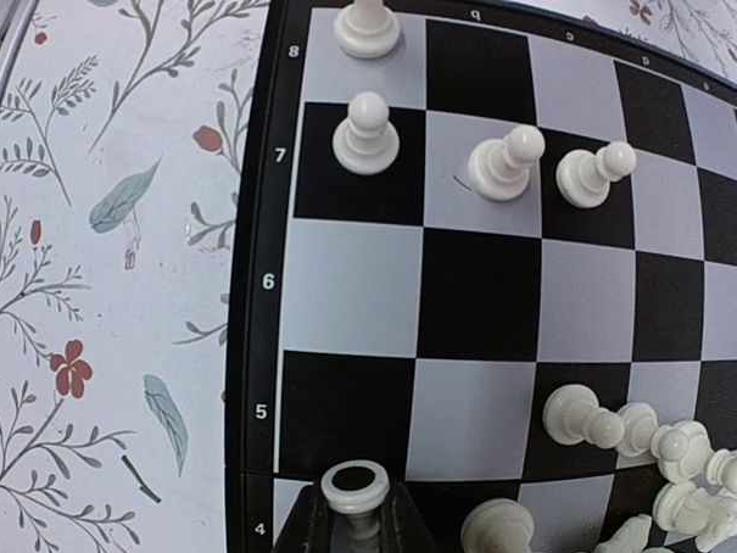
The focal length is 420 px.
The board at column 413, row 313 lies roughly 49 mm from the fingertips.
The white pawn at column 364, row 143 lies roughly 85 mm from the fingertips.
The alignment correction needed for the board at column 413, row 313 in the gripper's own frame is 14 mm right and 40 mm up.
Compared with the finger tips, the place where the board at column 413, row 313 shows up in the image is higher.
